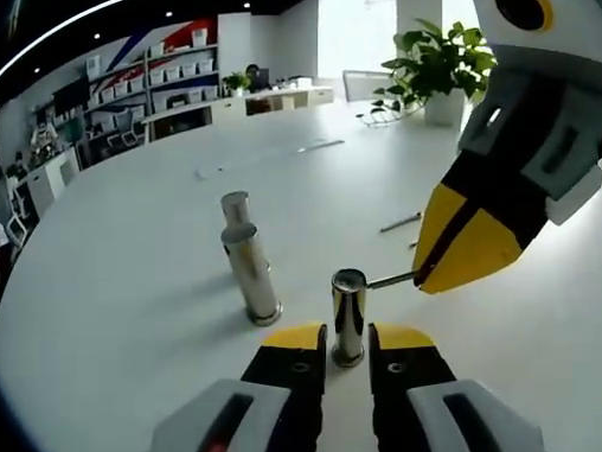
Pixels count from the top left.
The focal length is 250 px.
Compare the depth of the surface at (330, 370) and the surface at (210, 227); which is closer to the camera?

The surface at (330, 370)

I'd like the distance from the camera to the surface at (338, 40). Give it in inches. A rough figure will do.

126in

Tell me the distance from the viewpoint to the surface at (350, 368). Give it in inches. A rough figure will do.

5in

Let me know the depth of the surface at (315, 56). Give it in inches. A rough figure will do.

149in

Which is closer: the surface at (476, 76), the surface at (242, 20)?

The surface at (476, 76)

